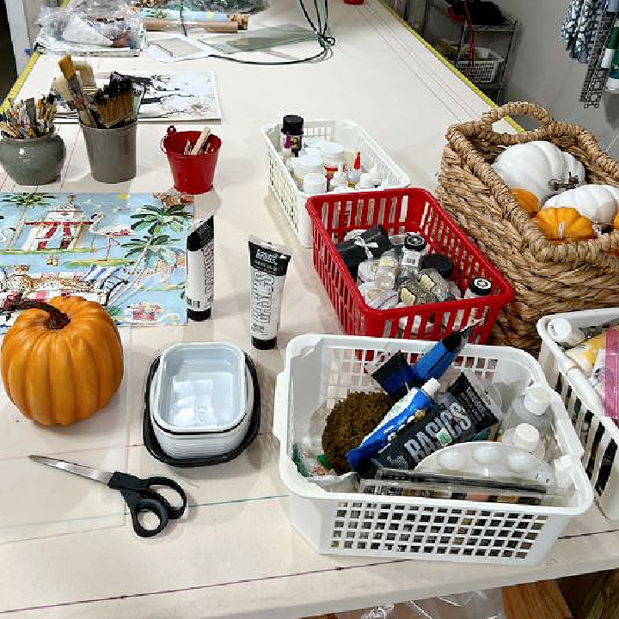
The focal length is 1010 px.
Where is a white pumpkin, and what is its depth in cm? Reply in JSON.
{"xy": [537, 168], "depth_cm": 152.4}
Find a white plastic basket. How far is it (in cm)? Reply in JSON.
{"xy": [410, 515], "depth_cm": 111.1}
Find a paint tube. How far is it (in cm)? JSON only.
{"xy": [440, 426], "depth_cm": 113.0}
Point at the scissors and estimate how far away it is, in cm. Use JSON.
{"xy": [130, 492], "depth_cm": 115.0}
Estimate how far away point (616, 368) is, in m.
1.17
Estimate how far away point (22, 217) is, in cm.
163.4
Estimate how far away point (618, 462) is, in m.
1.14
